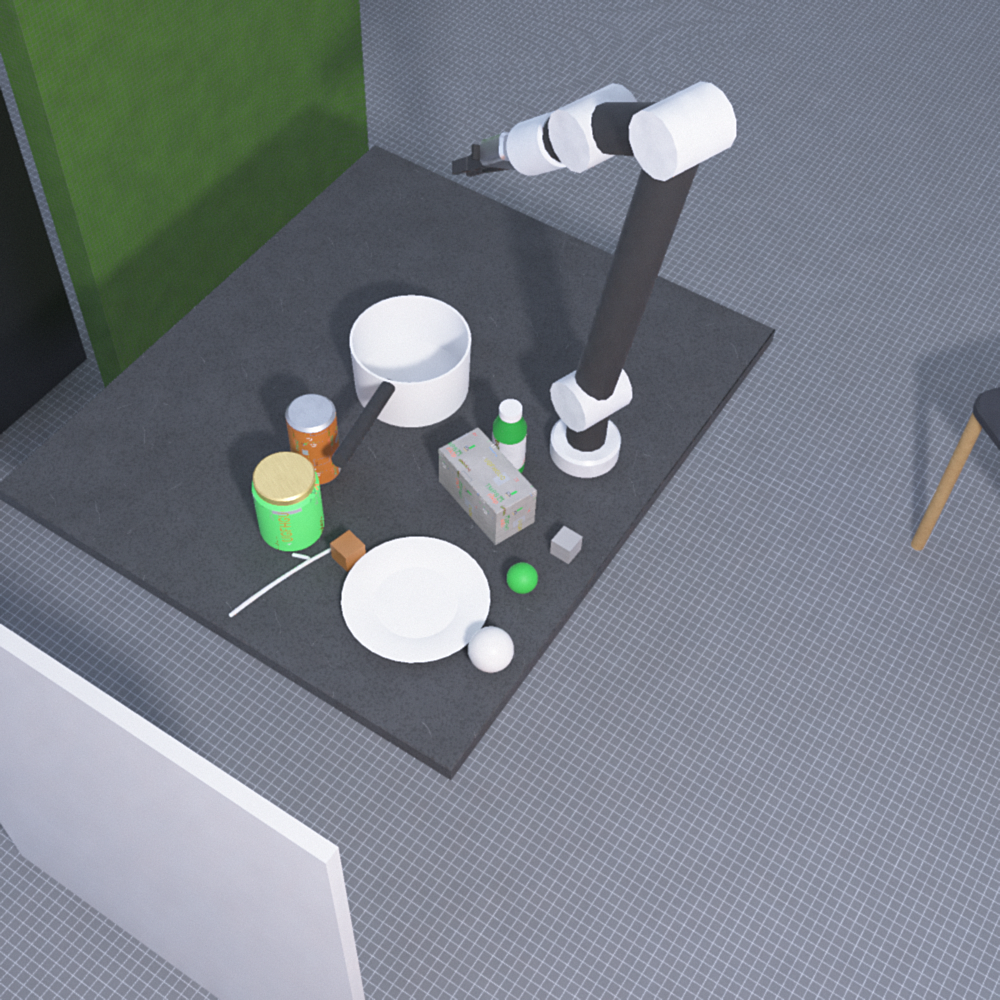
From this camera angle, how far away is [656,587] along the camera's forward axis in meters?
2.81

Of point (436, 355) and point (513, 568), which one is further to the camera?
point (436, 355)

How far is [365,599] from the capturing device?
5.803 feet

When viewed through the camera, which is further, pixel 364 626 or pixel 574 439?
pixel 574 439

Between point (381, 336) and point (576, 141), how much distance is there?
0.58m

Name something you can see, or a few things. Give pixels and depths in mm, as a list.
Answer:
- pot (406, 356): 2027 mm
- box (487, 485): 1803 mm

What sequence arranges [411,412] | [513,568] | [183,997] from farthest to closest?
[183,997]
[411,412]
[513,568]

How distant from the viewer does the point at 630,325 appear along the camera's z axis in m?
1.65

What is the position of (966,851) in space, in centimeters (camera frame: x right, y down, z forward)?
(84.7, 63.8, 248.5)

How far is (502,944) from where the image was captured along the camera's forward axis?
2.36 meters

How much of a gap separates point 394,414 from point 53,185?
3.437ft

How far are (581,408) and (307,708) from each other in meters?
1.09

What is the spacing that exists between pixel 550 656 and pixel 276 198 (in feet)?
4.15

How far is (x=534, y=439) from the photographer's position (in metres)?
1.95

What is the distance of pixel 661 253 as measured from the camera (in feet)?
5.05

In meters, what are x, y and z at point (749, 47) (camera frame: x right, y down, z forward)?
(0.711, -1.289, 3.902)

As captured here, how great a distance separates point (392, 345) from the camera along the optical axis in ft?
6.69

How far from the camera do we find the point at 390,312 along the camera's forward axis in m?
1.99
